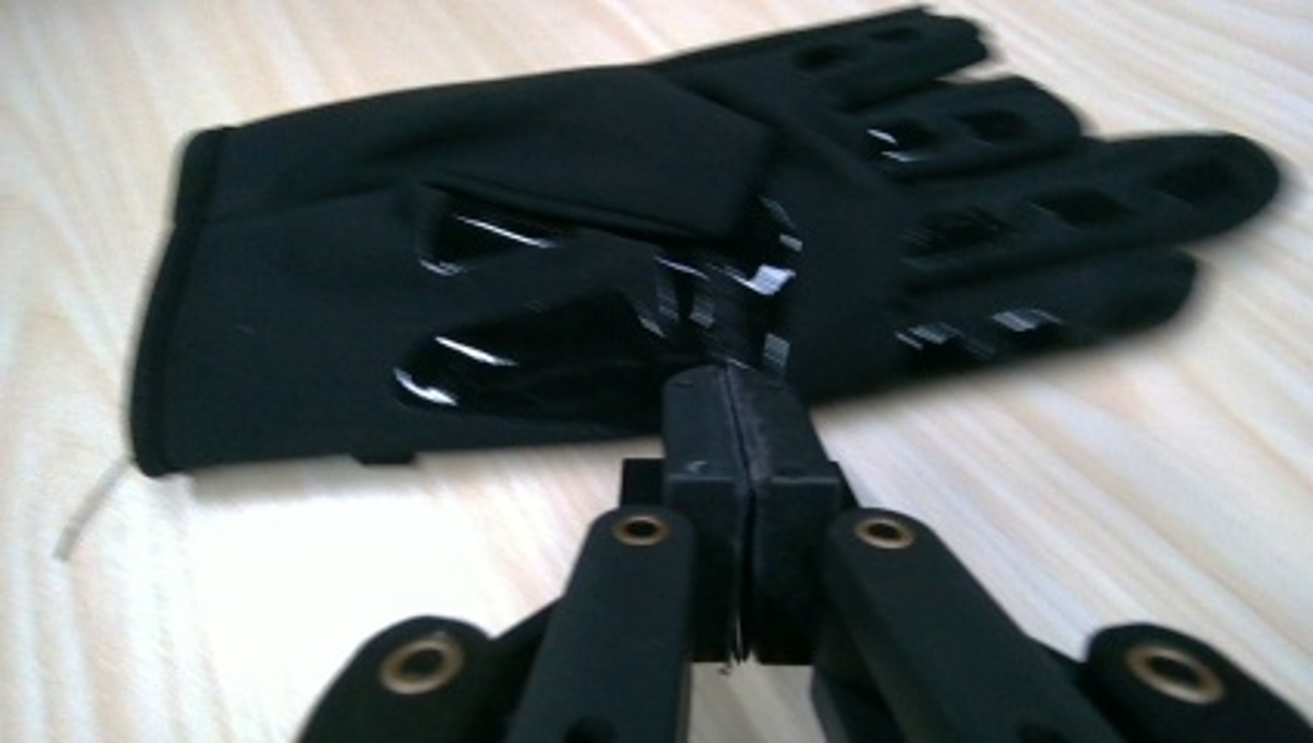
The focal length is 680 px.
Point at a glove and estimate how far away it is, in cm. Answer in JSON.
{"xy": [462, 255], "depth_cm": 13.4}
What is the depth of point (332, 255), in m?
0.135
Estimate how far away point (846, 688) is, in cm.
6.7
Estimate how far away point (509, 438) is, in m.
0.121
